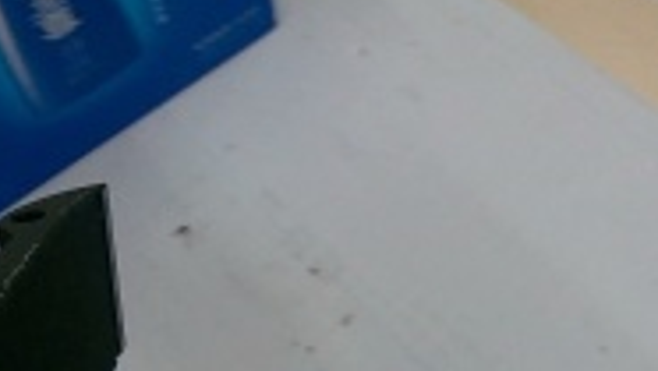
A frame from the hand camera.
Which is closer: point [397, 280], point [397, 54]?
point [397, 280]

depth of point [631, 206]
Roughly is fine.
around 40 cm

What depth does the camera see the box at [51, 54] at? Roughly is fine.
around 38 cm

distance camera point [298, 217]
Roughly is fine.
around 42 cm

